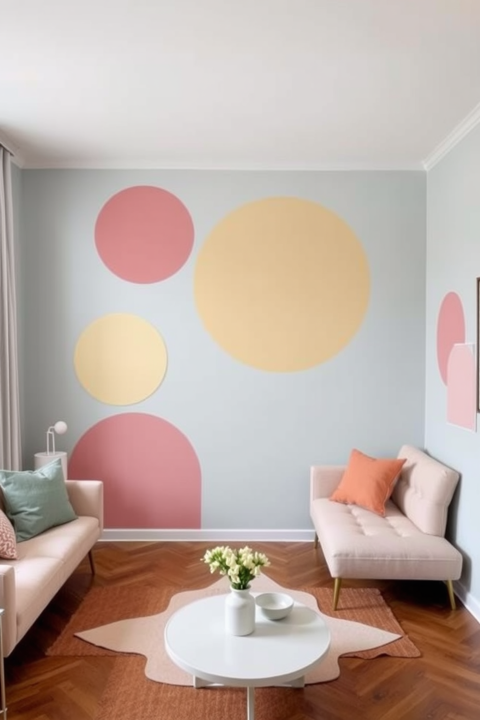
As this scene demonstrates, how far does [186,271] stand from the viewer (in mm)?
4402

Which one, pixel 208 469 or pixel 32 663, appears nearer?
pixel 32 663

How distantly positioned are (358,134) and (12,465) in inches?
126

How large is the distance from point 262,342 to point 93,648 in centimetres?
236

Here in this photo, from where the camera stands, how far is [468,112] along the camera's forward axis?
3.42m

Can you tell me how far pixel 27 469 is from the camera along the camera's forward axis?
445cm

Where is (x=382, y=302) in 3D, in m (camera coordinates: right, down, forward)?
(1.08, -0.44, 4.42)

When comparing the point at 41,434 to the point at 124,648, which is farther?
the point at 41,434

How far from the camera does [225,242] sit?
4402 millimetres

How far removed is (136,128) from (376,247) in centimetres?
194

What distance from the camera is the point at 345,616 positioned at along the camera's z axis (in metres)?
3.18

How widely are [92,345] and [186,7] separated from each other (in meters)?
2.60

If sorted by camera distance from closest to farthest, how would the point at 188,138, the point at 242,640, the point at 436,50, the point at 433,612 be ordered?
the point at 242,640 → the point at 436,50 → the point at 433,612 → the point at 188,138

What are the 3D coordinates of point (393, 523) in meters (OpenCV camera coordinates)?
(0.96, 1.02, 3.66)

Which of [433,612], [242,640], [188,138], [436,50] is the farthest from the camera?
[188,138]

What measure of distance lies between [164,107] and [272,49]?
0.90m

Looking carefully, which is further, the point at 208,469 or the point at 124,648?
the point at 208,469

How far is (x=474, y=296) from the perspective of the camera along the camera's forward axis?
3.44m

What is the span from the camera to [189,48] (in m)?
2.71

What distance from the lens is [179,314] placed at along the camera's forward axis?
4.41m

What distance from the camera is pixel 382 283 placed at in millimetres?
4418

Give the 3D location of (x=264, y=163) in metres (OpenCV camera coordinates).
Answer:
(0.18, -1.47, 4.36)

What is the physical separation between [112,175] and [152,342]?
4.26ft
